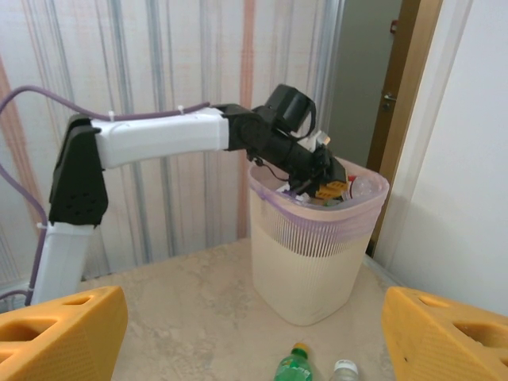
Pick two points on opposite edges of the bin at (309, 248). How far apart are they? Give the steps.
Physical span ≈ 24.1 cm
Opposite edges: (251, 244), (368, 240)
Apparent span = sqrt((368 - 251)^2 + (244 - 240)^2) = 117 px
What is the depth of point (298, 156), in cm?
51.7
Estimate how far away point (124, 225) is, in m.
0.825
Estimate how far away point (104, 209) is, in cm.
40.7
